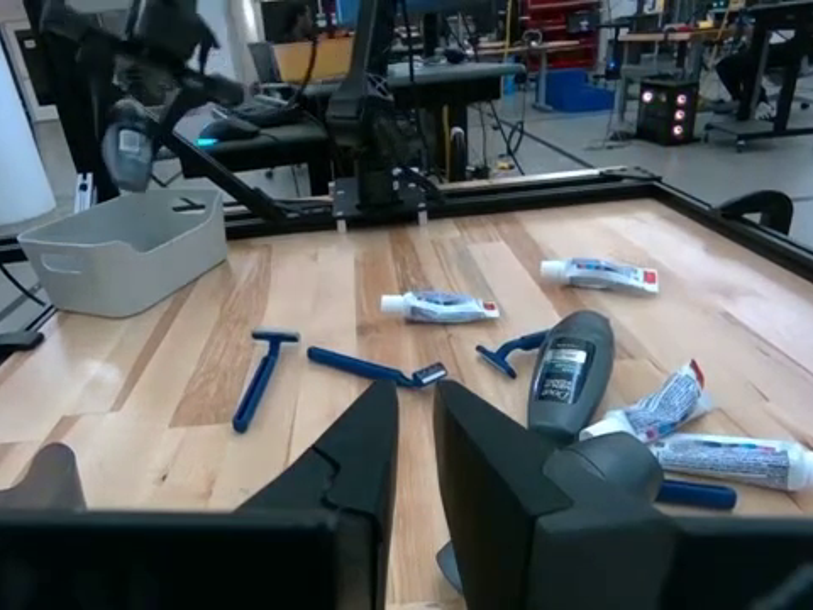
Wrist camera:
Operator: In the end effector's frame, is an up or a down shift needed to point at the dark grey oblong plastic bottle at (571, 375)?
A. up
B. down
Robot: B. down
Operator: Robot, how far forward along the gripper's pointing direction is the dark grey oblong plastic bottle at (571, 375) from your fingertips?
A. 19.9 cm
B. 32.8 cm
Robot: A. 19.9 cm
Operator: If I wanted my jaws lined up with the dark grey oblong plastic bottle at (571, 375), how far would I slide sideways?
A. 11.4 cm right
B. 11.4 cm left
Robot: A. 11.4 cm right
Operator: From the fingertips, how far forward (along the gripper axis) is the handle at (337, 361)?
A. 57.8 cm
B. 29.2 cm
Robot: B. 29.2 cm
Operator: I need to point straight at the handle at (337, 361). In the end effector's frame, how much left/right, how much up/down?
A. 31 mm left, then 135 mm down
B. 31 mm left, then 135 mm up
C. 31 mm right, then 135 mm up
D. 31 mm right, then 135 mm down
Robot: A. 31 mm left, then 135 mm down
